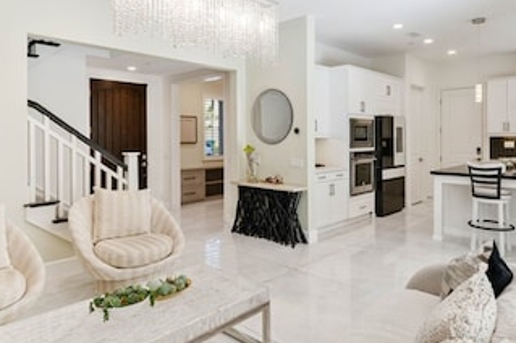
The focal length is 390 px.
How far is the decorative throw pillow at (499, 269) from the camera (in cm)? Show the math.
Edge pixels: (492, 240), (509, 285)
True size ≈ 21.8 cm
Apparent size = √((509 − 492)² + (285 − 240)²) = 48 px
Depth = focal length × true size ÷ apparent size = 390 × 21.8 ÷ 48 = 177.1 cm
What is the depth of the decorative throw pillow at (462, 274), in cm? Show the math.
Edge pixels: (441, 285), (485, 254)
True size ≈ 26.4 cm
Apparent size = √((485 − 441)² + (285 − 254)²) = 54 px
Depth = focal length × true size ÷ apparent size = 390 × 26.4 ÷ 54 = 190.7 cm
